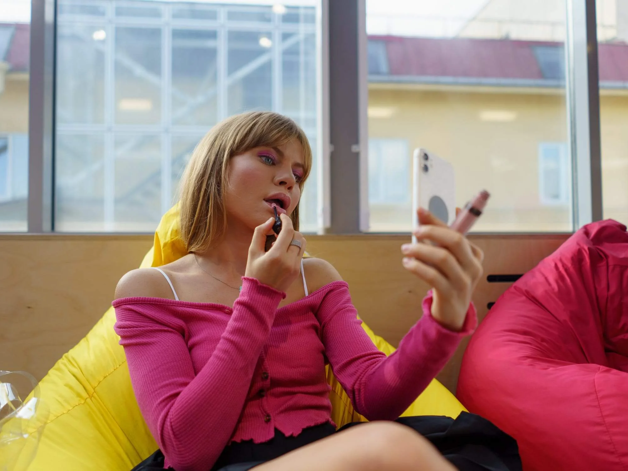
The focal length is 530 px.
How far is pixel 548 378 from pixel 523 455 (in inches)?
7.0

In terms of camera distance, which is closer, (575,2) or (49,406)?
(49,406)

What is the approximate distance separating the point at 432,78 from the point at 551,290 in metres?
1.01

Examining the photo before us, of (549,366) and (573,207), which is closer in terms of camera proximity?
(549,366)

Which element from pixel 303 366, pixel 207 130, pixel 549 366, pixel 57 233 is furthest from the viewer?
pixel 207 130

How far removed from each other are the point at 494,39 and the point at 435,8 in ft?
0.93

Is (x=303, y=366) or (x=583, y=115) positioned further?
(x=583, y=115)

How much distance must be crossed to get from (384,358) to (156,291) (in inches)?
17.9

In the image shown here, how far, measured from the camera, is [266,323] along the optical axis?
0.88 meters

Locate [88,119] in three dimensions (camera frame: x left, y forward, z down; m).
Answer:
(0.80, 1.87, -0.41)

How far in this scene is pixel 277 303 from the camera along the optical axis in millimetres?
902

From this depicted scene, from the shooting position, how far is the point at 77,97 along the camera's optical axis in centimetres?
187

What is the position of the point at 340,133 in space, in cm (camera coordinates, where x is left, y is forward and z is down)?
(-10, 190, -37)

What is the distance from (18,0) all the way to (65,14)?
0.16 meters

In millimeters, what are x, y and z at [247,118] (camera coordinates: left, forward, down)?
(139, 1112, -246)

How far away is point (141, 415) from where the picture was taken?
1.18 meters

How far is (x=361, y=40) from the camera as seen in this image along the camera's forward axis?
1.92 m

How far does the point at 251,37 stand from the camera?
1980mm

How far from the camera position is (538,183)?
86.1 inches

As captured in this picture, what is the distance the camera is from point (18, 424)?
0.82m

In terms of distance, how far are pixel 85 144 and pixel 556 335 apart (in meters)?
1.64

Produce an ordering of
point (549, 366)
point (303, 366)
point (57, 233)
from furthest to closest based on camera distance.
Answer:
1. point (57, 233)
2. point (549, 366)
3. point (303, 366)

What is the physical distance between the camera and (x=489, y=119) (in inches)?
84.7
